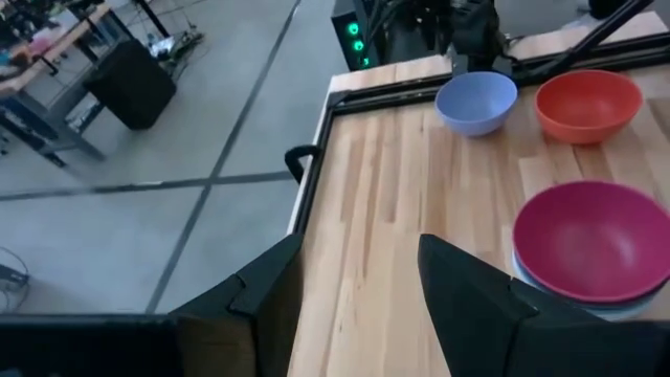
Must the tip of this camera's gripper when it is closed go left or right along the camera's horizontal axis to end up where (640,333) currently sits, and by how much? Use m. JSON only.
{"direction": "right", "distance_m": 0.025}

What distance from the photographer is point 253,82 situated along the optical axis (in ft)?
10.28

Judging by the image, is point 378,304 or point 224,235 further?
point 224,235

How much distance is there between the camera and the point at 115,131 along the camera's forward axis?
3.47 m

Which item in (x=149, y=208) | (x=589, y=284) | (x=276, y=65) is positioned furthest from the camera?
(x=276, y=65)

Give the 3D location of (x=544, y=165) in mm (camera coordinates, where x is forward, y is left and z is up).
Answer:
(595, -367, 46)

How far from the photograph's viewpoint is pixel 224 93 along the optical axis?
3175mm

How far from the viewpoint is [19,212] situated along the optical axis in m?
3.14

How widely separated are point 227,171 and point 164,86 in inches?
61.73

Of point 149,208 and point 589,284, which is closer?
point 589,284

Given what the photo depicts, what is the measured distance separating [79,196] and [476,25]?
3454mm

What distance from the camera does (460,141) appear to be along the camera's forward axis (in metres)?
0.69

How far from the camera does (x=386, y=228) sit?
62.6 centimetres

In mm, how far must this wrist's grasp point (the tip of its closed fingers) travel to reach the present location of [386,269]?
488

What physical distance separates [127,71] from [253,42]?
131.2cm

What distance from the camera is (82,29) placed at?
2.86 m

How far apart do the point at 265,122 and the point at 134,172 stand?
4.080ft

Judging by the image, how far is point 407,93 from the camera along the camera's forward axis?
81.7 cm

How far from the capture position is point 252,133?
263.6 cm

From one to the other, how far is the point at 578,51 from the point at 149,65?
3.52 metres

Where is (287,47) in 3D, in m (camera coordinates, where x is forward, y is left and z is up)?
(3.338, 0.493, 1.423)

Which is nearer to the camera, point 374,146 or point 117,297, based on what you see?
point 374,146

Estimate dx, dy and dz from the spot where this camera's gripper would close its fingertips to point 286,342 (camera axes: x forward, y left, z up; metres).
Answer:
(-0.029, 0.022, -0.017)

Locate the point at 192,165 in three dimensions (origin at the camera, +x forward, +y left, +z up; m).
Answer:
(2.653, 1.139, 0.203)

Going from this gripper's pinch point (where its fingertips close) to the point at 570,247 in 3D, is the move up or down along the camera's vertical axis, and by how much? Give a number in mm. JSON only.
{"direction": "down", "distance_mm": 52}

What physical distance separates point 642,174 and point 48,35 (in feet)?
12.92

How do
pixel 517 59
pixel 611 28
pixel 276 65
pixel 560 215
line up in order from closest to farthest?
pixel 560 215, pixel 611 28, pixel 517 59, pixel 276 65
